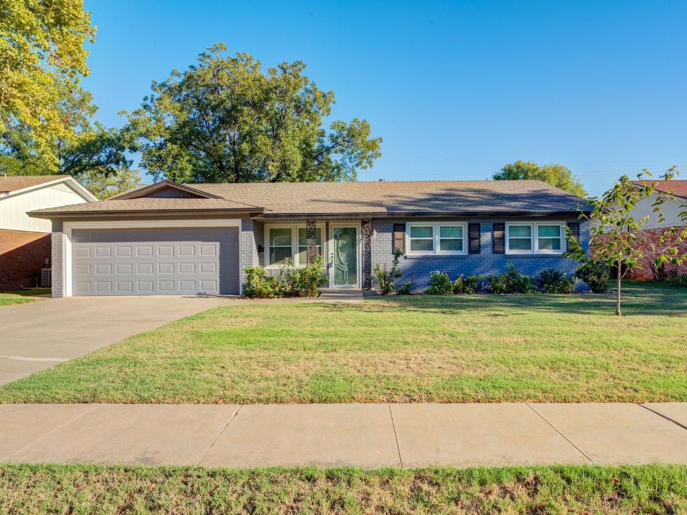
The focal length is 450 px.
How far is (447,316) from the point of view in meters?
9.78

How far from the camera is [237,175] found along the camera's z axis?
2799 centimetres

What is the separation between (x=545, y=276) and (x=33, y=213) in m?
17.2

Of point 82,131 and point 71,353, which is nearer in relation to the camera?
point 71,353

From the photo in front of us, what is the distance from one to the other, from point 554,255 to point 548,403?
41.3 ft

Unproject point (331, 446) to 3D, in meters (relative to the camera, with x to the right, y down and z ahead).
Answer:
(-0.10, 1.50, 3.61)

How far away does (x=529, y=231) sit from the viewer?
1608 centimetres

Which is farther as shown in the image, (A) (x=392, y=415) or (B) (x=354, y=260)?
(B) (x=354, y=260)

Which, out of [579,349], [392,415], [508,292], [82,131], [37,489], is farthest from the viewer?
[82,131]

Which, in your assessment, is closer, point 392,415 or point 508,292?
point 392,415

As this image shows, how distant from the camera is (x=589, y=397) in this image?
466cm

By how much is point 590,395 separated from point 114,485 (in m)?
4.42

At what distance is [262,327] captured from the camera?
8.69 m

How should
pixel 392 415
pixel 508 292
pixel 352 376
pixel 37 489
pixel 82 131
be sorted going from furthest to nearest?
pixel 82 131 → pixel 508 292 → pixel 352 376 → pixel 392 415 → pixel 37 489

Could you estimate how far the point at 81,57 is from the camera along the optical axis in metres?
17.7

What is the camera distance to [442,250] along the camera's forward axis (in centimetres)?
1608

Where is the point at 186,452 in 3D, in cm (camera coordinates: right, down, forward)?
(-121, 151, 354)

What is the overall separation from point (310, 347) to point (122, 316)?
604 cm

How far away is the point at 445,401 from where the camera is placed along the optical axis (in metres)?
4.62

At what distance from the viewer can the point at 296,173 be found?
88.6ft

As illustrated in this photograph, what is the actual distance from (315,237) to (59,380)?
11839 millimetres

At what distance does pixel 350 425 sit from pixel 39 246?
22.0m

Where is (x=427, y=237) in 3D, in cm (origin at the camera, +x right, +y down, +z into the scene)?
(301, -72, 1614)
